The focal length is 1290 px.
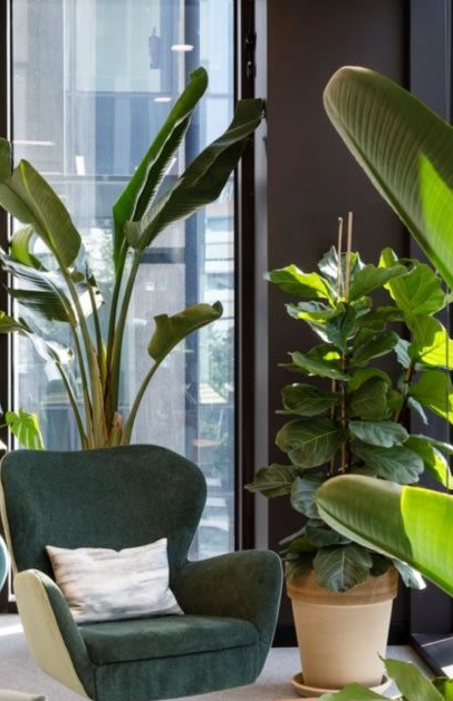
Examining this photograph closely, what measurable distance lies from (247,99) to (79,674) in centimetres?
268

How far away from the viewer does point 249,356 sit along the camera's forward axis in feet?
20.5

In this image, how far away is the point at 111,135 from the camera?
6311mm

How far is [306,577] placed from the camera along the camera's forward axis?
4.90 m

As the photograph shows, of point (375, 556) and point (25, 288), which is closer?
point (375, 556)

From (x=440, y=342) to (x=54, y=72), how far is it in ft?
8.59

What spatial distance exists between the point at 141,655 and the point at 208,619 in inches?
14.4

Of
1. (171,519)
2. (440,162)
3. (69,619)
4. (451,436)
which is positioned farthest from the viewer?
(451,436)

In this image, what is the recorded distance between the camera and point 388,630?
5428 millimetres

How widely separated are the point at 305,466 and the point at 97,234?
2.05 meters

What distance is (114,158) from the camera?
6309 millimetres

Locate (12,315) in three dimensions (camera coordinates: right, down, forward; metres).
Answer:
(-1.01, -0.16, 6.15)

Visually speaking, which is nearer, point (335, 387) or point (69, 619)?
point (69, 619)

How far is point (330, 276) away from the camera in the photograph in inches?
196

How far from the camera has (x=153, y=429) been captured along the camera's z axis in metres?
6.34

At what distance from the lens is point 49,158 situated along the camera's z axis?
629 centimetres

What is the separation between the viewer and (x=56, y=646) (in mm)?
3814

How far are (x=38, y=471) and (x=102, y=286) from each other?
2.02m

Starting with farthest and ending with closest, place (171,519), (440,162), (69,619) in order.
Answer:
(171,519) > (69,619) > (440,162)

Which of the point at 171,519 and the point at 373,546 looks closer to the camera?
the point at 373,546

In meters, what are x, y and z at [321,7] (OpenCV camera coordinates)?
(0.43, -1.54, 5.75)

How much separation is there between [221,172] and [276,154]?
53 centimetres

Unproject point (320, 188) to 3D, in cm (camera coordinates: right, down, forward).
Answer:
(42, -72, 576)
